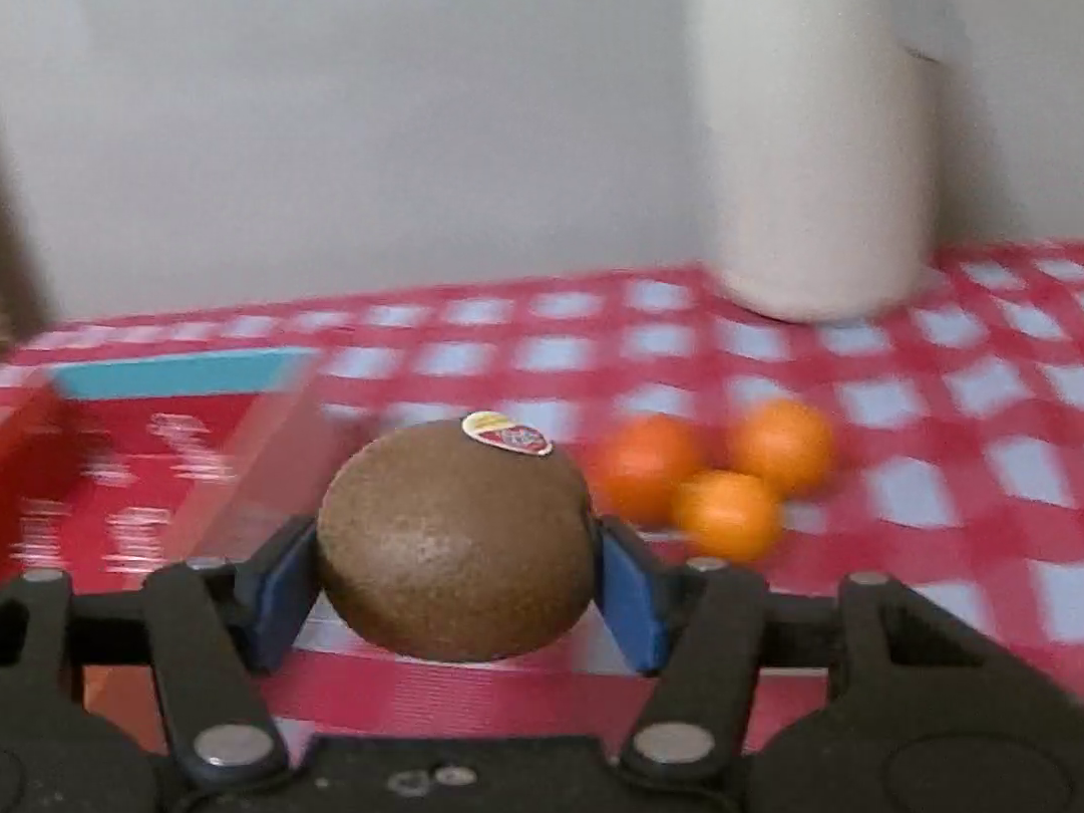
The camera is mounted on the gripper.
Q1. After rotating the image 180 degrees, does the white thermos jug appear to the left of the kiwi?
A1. Yes.

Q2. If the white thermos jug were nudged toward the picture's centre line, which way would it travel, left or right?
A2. Left.

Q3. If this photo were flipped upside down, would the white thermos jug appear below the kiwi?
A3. Yes.

